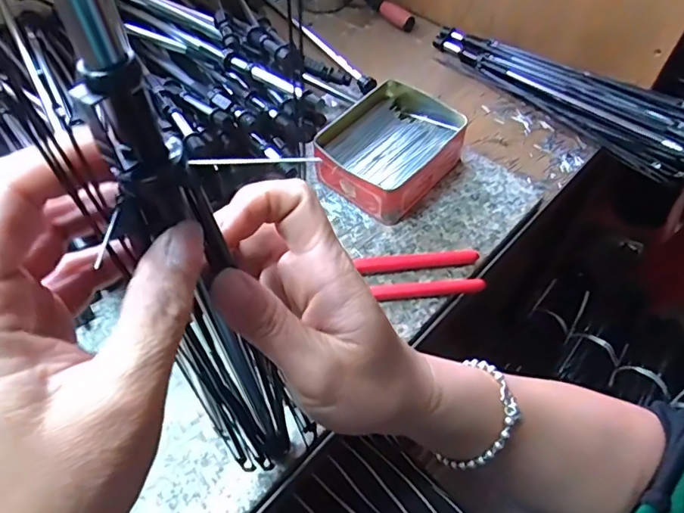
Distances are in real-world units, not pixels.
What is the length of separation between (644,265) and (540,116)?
984 mm

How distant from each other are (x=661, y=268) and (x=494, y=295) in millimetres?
612

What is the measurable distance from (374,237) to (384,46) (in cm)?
33.0

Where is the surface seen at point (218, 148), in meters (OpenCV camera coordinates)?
(-0.110, -0.096, 0.453)

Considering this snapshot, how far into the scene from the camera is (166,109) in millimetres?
428

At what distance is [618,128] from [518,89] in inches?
4.57

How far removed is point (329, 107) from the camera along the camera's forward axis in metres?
0.56

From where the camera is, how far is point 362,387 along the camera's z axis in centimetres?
19.9

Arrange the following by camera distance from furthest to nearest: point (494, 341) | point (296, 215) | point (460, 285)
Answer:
1. point (494, 341)
2. point (460, 285)
3. point (296, 215)

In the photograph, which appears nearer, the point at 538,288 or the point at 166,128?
the point at 166,128

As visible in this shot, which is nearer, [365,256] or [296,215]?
[296,215]

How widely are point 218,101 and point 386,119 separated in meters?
0.17

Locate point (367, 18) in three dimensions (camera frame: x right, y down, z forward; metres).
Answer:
(0.034, -0.319, 0.683)

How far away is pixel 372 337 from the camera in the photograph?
0.20 meters

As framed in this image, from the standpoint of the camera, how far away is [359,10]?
27.28 inches

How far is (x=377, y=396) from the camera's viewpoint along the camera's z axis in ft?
0.67

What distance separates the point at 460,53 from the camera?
24.05 inches

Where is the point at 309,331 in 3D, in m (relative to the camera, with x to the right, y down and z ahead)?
(-0.013, 0.029, 0.199)

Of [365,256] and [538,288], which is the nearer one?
[365,256]

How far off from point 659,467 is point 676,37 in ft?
1.32

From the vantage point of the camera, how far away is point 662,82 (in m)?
0.57

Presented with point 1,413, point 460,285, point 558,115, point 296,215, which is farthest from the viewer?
point 558,115

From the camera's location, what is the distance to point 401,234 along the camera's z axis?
0.46 meters
